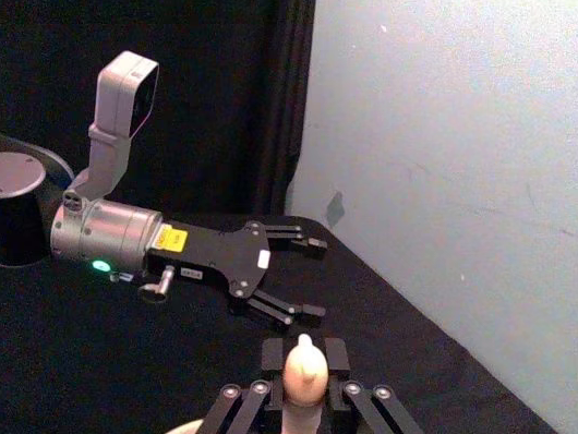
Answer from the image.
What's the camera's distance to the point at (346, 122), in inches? ~31.3 in
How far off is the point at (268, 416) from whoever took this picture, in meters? ~0.130 m
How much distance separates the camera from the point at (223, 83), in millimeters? ~916 mm
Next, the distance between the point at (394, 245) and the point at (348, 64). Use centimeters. ~35.1 cm
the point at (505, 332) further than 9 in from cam yes
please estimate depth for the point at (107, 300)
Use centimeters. ~51.4 cm
